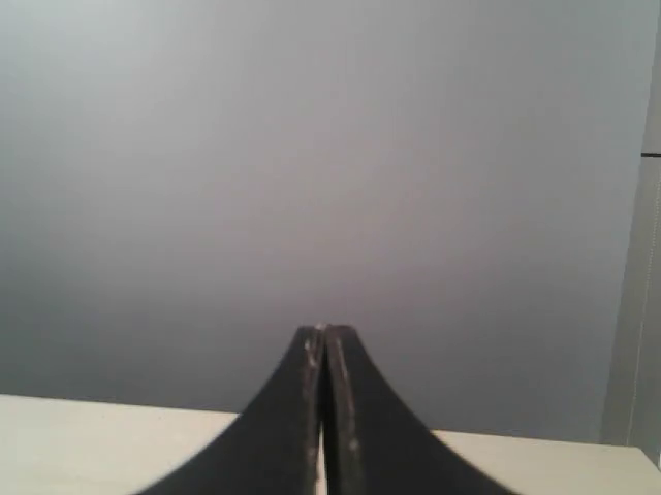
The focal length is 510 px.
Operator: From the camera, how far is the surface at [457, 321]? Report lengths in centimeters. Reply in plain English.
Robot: The z-distance from the camera to the surface at [457, 321] is 89.4 cm.
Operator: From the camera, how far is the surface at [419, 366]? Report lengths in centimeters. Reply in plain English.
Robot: The z-distance from the camera to the surface at [419, 366] is 90.8 cm.
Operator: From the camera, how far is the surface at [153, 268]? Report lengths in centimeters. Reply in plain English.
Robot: The z-distance from the camera to the surface at [153, 268] is 90.6 cm.
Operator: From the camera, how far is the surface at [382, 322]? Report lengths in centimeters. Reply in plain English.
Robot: The z-distance from the camera to the surface at [382, 322] is 90.0 cm.
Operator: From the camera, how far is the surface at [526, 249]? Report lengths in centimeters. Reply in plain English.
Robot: The z-distance from the camera to the surface at [526, 249] is 86.8 cm.
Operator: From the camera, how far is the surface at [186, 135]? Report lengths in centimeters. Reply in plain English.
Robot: The z-distance from the camera to the surface at [186, 135] is 86.1 cm.
